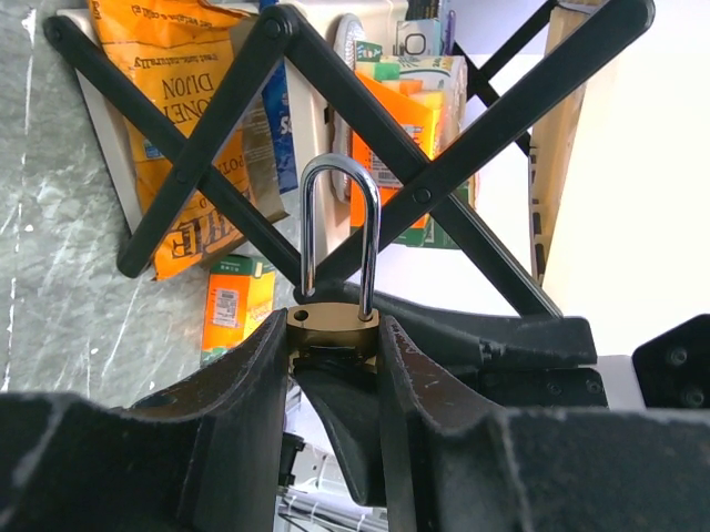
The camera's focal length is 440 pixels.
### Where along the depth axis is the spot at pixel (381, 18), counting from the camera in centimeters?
45.1

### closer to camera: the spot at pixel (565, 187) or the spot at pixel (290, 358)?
spot at pixel (290, 358)

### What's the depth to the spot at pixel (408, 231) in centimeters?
37.5

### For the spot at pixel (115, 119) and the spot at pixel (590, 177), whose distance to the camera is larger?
spot at pixel (115, 119)

